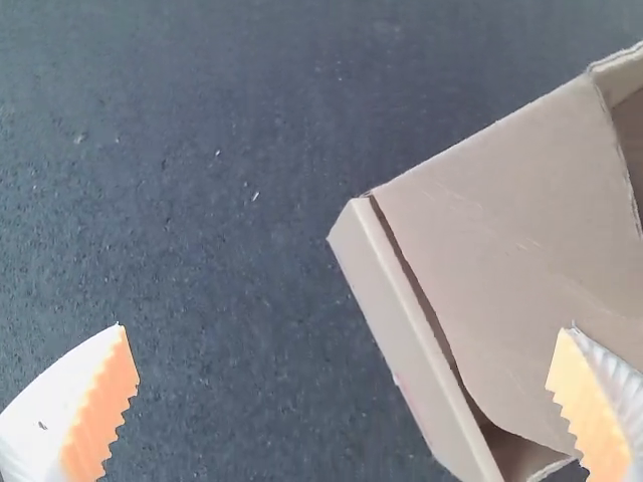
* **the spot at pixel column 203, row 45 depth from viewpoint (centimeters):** 27.8
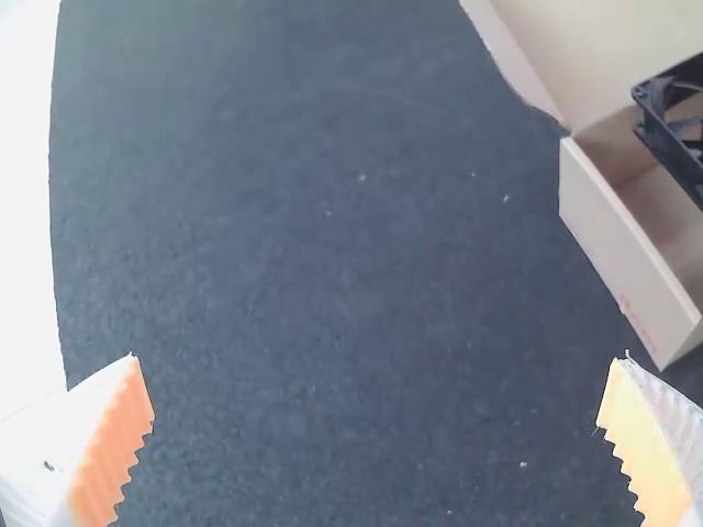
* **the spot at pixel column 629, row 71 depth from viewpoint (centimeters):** 30.5
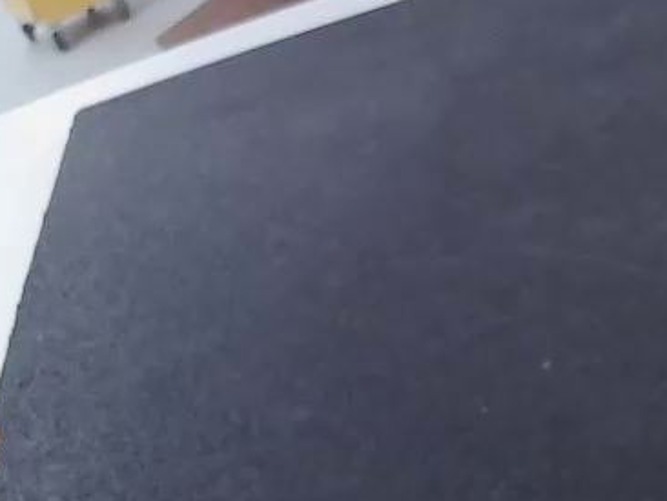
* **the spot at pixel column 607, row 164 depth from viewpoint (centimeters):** 56.0
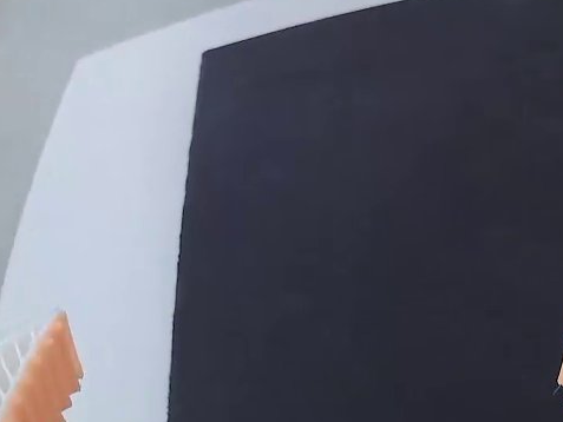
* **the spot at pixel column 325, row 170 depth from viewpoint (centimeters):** 69.0
